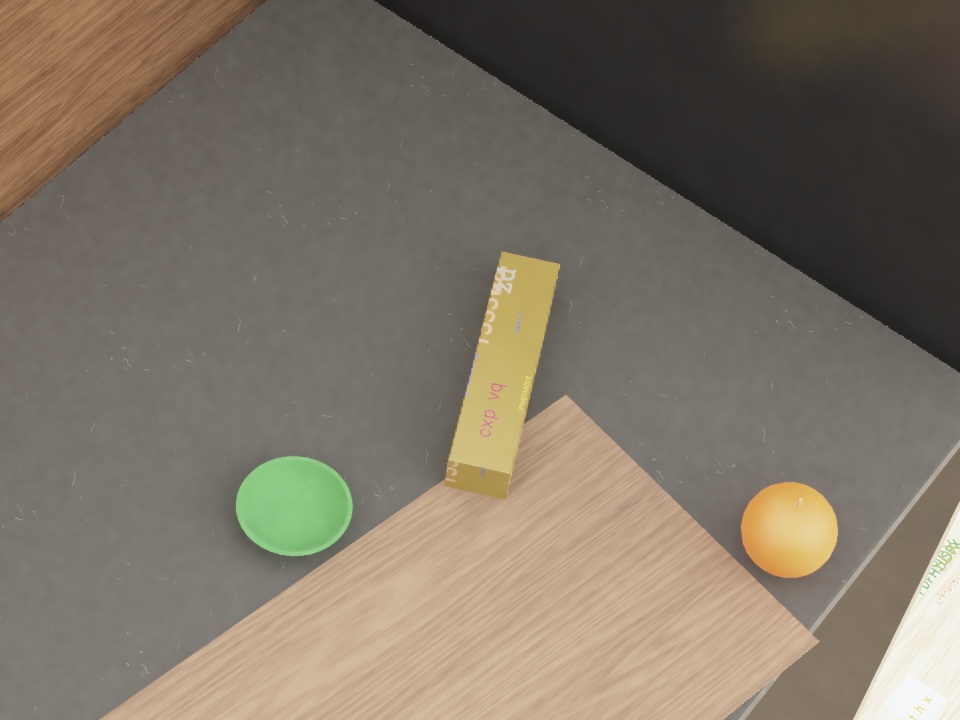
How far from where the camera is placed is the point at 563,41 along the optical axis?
184.0cm

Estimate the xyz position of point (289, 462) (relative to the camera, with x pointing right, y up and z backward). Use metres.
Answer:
(-0.134, -0.072, -1.665)

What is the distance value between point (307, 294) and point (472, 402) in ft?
0.563

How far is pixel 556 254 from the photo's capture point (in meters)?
1.815

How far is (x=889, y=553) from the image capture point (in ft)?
6.591

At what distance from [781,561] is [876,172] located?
29.8 cm

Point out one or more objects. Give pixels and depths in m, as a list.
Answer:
- box (502,376): 1.699 m

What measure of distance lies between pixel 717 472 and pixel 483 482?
17.6cm

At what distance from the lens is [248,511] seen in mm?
1647

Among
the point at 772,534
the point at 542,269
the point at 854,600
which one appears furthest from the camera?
the point at 854,600

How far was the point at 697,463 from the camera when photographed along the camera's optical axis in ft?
5.630

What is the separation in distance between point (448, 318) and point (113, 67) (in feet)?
1.068

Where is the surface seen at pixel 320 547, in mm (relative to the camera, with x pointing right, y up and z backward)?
(-110, -129, -1626)

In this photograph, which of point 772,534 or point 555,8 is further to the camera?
point 555,8

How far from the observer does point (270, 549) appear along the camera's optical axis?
162.2cm

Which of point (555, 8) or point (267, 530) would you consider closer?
point (267, 530)

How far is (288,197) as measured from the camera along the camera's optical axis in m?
1.823

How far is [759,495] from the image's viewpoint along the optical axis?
1.647 metres
